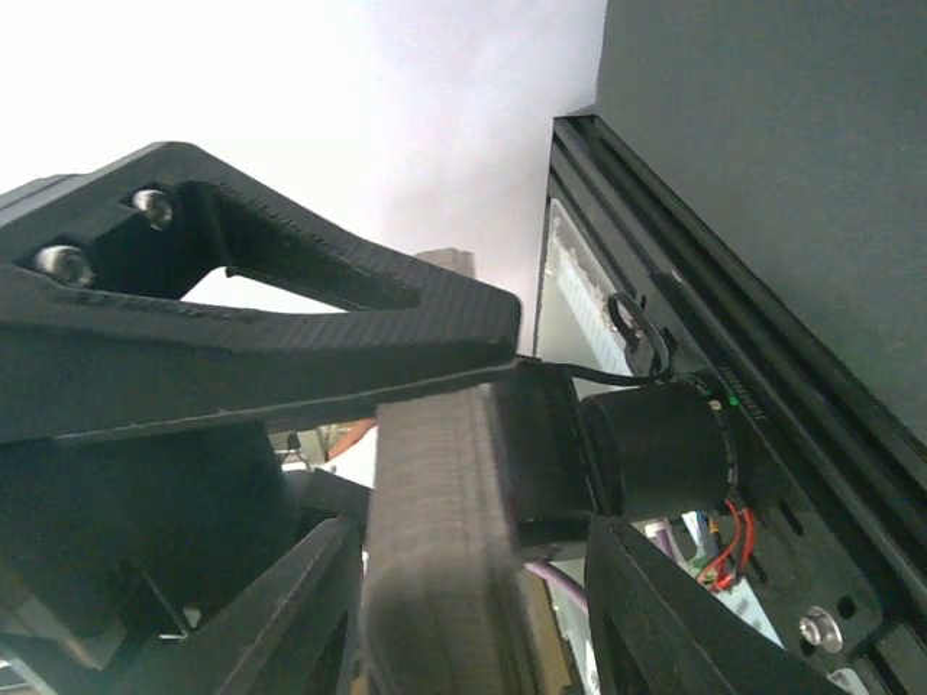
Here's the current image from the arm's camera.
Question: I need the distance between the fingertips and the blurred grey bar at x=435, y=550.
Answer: Approximately 3 cm

